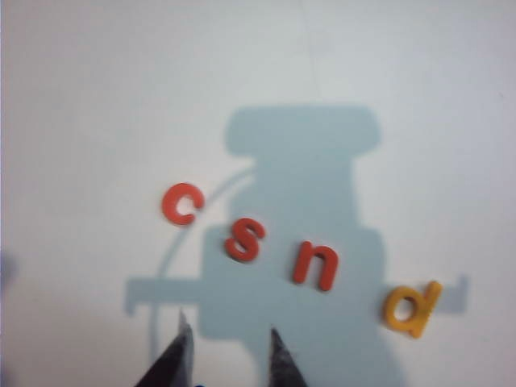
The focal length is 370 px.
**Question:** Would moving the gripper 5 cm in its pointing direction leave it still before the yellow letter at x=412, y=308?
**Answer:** yes

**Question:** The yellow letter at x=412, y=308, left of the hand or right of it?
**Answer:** right

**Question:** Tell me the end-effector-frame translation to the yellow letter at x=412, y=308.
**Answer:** right 8.8 cm / down 7.6 cm / forward 7.7 cm

